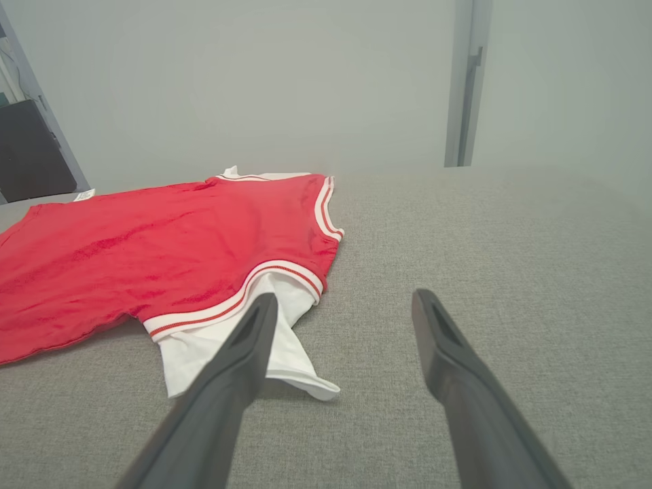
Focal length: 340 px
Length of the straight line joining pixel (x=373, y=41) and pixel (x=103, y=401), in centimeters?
Approx. 76.5 centimetres.
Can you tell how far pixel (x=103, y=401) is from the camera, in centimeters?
Approx. 22.4 centimetres.
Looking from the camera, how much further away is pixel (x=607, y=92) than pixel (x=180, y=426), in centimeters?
Approx. 64.6 centimetres.
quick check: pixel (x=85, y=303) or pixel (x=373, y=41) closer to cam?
Pixel (x=85, y=303).
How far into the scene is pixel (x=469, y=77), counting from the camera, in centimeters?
Approx. 73.1 centimetres.
